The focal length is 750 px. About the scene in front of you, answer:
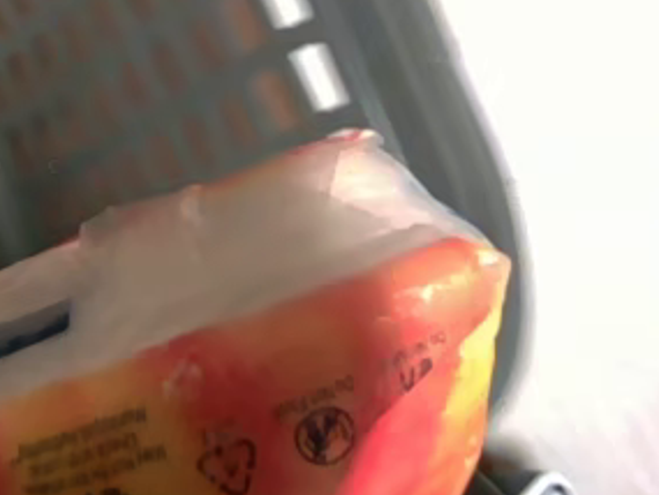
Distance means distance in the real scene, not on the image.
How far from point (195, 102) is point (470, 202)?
0.121 meters

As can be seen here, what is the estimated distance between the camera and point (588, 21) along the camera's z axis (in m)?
0.556

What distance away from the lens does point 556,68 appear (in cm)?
57.7

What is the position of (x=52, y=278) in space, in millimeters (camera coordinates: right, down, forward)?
(-29, 3, 76)

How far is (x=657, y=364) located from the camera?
0.632 m

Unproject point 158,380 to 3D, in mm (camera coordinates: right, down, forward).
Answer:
(-14, 11, 62)

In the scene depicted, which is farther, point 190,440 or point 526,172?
point 526,172

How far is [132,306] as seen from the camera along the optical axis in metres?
0.069

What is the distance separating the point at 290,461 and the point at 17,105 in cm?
35.4

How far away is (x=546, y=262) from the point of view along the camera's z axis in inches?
25.25

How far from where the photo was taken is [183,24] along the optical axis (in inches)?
11.91

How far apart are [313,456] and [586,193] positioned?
57.6 cm

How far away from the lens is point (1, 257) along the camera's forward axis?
37.7cm

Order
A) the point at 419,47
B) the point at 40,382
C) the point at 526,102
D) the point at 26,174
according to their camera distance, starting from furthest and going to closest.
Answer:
the point at 526,102 > the point at 26,174 > the point at 419,47 > the point at 40,382

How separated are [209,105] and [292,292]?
25.8 centimetres

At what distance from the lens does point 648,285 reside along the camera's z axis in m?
0.610

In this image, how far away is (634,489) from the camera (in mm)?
689

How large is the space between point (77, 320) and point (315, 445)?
0.025 meters

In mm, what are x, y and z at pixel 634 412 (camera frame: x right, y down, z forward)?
(240, 130, 659)

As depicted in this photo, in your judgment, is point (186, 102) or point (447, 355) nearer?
point (447, 355)

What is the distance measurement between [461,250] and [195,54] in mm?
259

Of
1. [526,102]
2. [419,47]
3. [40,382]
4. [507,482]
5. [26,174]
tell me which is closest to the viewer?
[40,382]
